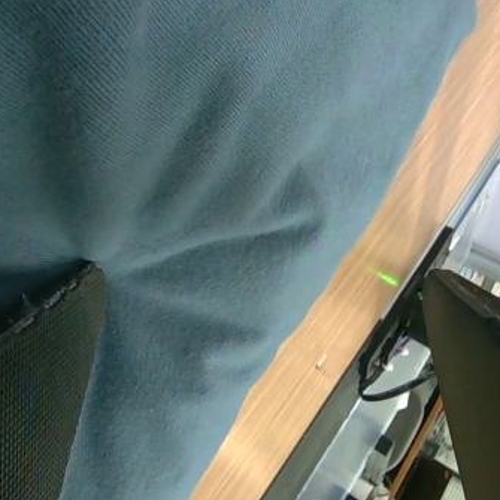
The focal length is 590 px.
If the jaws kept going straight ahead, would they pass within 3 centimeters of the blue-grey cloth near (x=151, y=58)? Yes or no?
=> No
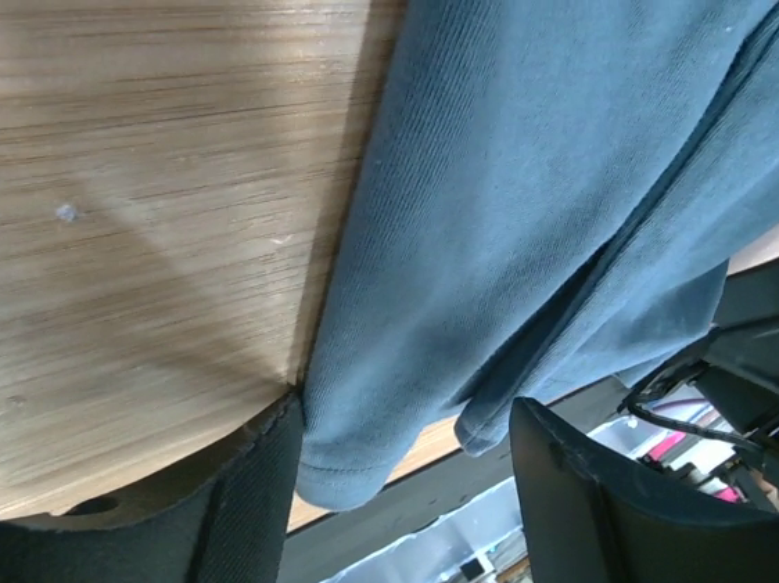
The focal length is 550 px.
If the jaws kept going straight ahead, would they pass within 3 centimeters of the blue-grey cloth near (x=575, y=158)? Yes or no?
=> No
